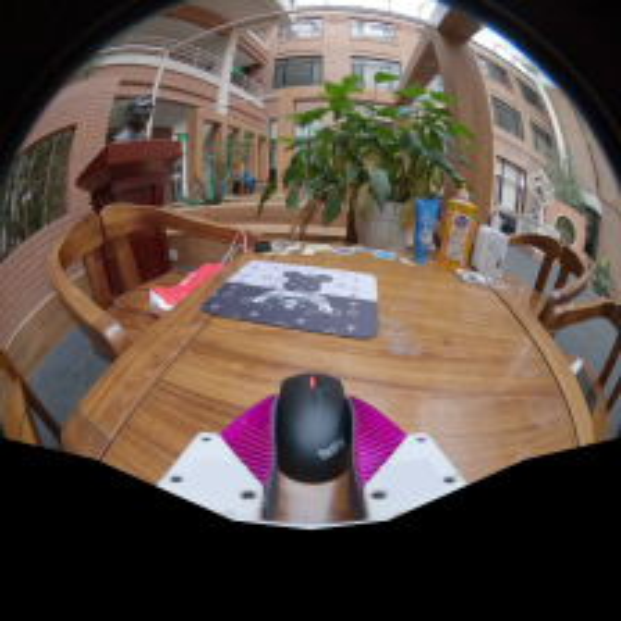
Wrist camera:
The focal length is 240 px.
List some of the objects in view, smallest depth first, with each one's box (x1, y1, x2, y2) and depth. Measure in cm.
1. grey mouse pad: [202, 261, 377, 338], 36.0 cm
2. white bottle: [471, 213, 507, 277], 47.4 cm
3. blue tube: [413, 197, 441, 263], 49.8 cm
4. orange liquid bottle: [438, 186, 477, 269], 50.2 cm
5. red and white bag: [150, 263, 225, 316], 55.4 cm

